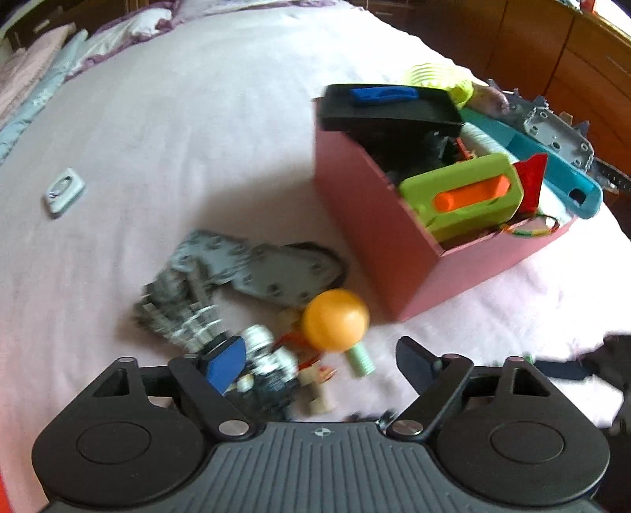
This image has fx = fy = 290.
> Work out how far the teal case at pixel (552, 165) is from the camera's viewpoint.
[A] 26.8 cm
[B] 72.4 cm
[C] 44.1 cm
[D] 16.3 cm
D
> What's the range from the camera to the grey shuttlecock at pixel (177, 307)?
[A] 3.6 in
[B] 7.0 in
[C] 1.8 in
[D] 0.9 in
B
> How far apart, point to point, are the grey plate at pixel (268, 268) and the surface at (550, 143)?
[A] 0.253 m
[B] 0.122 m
A
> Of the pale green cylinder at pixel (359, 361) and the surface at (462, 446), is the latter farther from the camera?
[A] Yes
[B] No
B
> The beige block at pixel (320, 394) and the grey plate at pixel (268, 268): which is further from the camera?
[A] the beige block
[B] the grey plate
B
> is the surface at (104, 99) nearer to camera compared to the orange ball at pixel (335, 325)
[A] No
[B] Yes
A
